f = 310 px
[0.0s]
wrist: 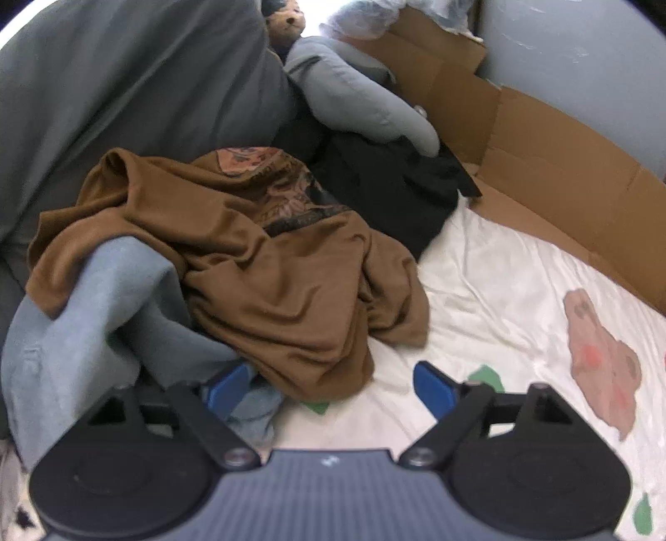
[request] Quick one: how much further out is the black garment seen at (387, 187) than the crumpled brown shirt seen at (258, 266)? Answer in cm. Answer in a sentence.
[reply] It's 9 centimeters deeper.
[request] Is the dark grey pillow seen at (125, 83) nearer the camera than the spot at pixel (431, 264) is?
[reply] yes
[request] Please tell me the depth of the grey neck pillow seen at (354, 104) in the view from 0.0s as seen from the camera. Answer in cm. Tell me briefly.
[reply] 35 centimeters, roughly.
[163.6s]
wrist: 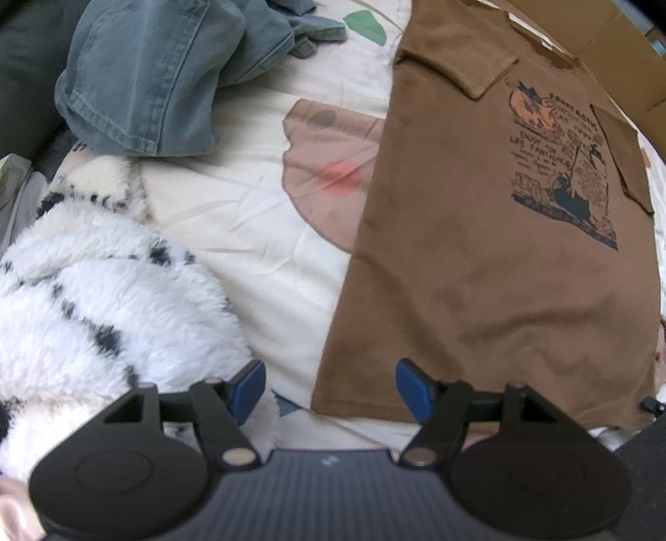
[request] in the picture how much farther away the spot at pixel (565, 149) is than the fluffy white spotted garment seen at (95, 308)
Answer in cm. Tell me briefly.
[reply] Around 17 centimeters deeper.
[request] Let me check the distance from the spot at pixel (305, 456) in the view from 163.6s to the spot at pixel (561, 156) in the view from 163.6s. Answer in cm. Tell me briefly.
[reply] About 44 centimeters, straight-line.
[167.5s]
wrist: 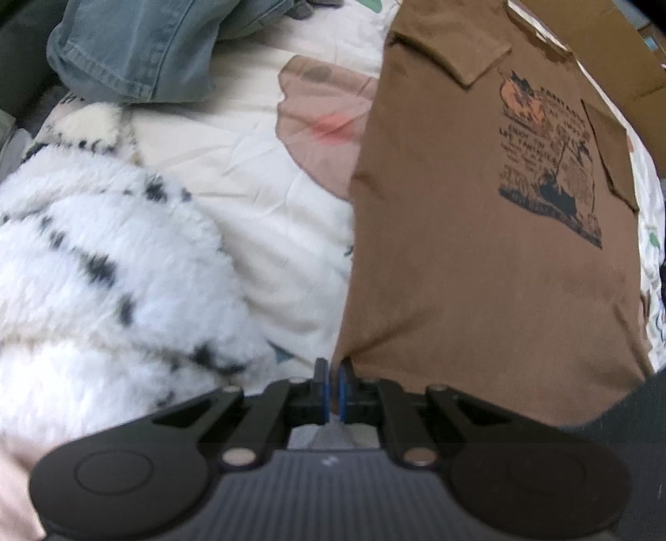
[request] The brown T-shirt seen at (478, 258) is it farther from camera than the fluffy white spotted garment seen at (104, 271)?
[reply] yes
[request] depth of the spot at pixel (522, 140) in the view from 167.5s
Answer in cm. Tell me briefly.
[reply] Maybe 28 centimeters.
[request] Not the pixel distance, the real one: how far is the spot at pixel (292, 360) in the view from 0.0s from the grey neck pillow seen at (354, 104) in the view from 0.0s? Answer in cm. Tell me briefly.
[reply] Best guess: 33 centimeters.
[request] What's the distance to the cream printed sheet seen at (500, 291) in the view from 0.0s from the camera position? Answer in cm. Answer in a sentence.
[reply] It's roughly 37 centimeters from the lens.
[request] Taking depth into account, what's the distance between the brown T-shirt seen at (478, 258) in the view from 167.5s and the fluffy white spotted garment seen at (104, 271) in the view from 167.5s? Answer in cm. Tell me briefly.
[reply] Around 29 centimeters.
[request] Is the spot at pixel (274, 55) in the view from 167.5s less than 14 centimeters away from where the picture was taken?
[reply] no
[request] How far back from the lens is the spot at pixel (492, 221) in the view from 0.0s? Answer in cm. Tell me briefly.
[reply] Around 50 centimeters.
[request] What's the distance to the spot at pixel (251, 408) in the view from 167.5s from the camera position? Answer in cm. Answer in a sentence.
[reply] It's about 9 centimeters away.
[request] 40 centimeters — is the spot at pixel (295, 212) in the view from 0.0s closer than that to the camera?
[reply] yes
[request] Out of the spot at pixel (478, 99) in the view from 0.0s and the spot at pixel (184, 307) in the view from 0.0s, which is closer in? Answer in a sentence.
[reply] The spot at pixel (184, 307) in the view from 0.0s sits closer.
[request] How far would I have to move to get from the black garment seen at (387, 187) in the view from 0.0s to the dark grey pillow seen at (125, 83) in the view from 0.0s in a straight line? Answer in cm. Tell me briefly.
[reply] approx 34 centimeters
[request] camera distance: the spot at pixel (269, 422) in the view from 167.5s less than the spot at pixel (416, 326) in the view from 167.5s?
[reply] yes
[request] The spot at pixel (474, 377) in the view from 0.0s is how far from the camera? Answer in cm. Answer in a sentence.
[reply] That's 31 centimeters.
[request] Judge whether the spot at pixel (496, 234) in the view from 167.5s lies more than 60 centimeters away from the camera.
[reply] no
